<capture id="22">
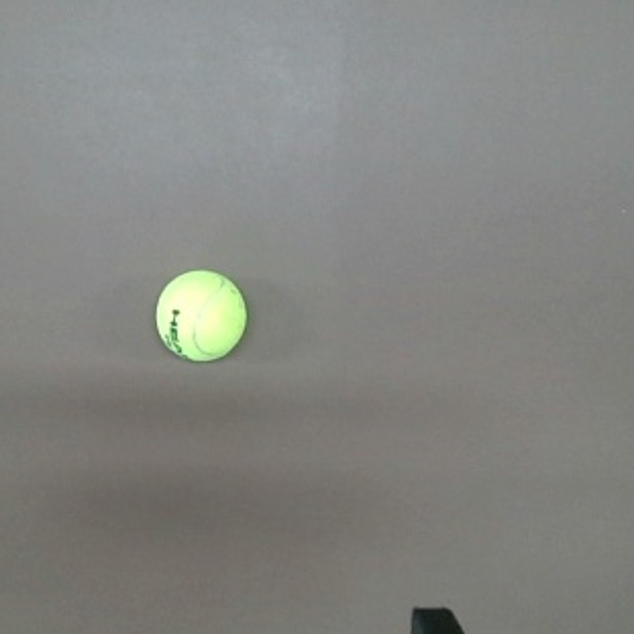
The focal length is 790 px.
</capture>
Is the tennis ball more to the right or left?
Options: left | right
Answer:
left
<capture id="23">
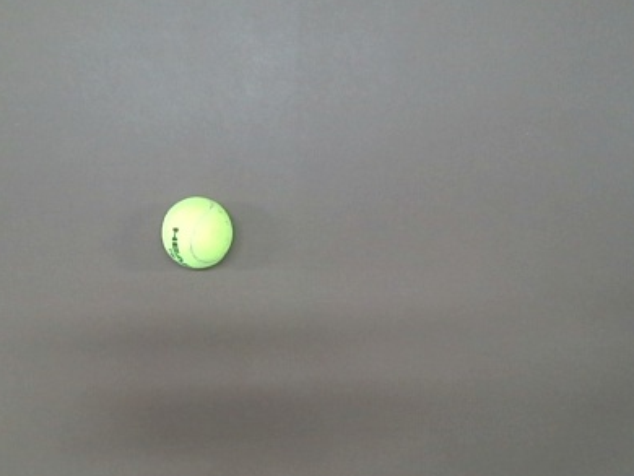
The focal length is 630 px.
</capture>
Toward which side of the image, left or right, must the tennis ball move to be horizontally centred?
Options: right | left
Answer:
right
